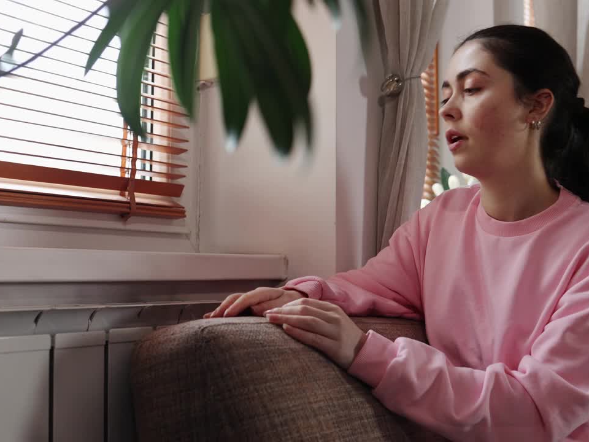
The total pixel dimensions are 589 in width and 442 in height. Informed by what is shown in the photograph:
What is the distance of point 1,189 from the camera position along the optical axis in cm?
120

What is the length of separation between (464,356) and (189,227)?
821 millimetres

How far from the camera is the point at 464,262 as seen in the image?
45.7 inches

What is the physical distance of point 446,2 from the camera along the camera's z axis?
1.64 m

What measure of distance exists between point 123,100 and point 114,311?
882mm

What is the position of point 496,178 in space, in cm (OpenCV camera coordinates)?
(38, -8, 113)

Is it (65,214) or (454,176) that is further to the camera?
(454,176)

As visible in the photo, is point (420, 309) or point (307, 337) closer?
point (307, 337)

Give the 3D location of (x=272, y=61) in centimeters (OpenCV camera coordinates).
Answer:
(-1, -6, 22)

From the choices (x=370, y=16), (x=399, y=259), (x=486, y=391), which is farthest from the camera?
(x=399, y=259)

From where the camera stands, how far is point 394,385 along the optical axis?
84 centimetres

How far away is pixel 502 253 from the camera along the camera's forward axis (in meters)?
1.12

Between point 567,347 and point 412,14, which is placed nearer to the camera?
point 567,347

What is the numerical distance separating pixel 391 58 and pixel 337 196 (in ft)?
1.28

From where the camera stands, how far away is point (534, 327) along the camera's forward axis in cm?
102

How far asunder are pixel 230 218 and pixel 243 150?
40 cm

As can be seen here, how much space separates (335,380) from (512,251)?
473 millimetres

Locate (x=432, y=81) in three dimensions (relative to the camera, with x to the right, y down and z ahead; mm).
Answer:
(561, -569, 2463)

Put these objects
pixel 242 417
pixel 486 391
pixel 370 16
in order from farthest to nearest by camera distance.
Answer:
pixel 486 391 > pixel 242 417 > pixel 370 16

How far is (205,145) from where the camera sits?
1584 millimetres

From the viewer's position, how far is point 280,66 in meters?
0.22

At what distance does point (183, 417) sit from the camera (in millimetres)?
768

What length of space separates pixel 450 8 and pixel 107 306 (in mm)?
1756
